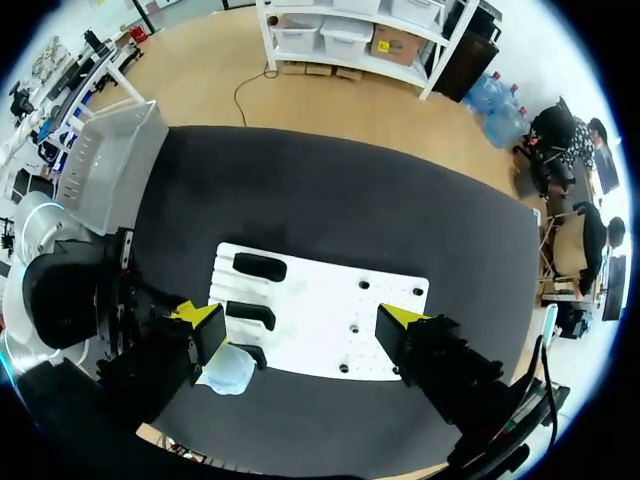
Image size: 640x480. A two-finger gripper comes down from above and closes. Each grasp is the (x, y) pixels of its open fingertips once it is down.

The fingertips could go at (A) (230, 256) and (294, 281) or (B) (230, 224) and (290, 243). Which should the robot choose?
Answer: A

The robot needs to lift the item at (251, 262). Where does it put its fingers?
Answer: [[258, 285], [266, 247]]

